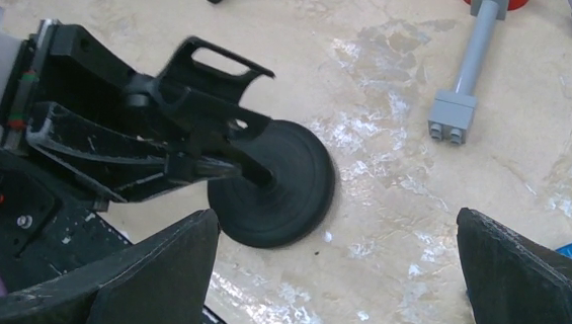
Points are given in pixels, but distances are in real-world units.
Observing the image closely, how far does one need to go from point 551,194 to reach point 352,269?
0.549ft

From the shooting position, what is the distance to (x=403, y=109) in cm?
38.3

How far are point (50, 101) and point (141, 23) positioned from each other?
31.5 centimetres

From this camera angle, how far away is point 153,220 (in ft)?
1.428

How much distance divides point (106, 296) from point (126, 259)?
0.73 inches

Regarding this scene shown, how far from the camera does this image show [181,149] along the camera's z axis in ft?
0.874

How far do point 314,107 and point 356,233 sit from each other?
4.96 inches

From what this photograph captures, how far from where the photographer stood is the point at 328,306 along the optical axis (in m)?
0.353

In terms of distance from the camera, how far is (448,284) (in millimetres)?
325

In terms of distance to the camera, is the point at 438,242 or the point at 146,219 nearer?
the point at 438,242

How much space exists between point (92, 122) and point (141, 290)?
192mm

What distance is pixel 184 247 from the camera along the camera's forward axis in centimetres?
12.2

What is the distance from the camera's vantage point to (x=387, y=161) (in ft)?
1.225

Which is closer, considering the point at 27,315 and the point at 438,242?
the point at 27,315

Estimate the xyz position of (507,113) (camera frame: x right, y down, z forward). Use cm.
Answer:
(18.6, -4.1, 35.0)

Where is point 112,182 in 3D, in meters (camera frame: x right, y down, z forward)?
(-0.105, 0.013, 0.282)

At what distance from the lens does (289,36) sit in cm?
45.0

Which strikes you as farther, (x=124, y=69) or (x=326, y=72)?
(x=326, y=72)

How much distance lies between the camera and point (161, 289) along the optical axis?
0.107 m

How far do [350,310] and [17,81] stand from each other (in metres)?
0.267

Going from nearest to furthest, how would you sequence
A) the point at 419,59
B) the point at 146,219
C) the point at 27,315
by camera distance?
the point at 27,315, the point at 419,59, the point at 146,219

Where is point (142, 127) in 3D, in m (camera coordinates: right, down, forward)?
(-0.080, -0.020, 0.258)

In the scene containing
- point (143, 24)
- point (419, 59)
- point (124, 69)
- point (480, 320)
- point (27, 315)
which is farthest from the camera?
point (143, 24)
